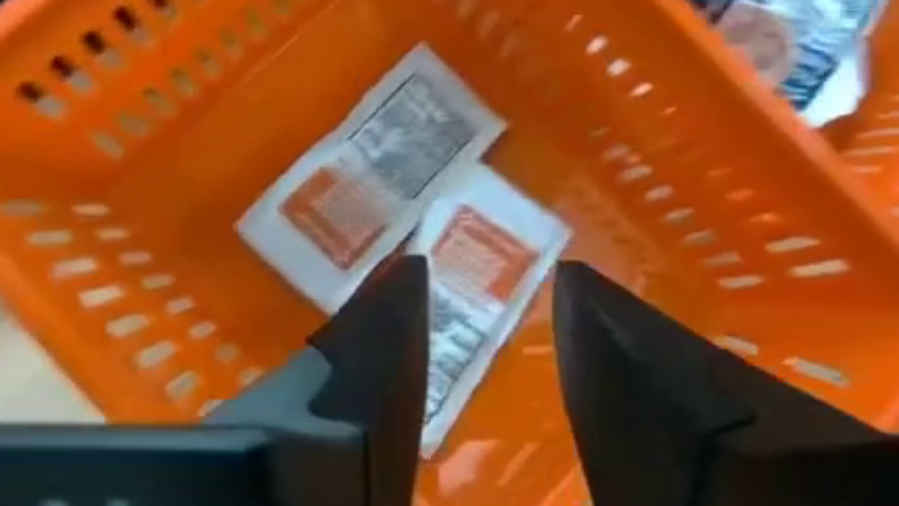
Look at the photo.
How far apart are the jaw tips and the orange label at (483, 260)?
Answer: That's about 2.0 in.
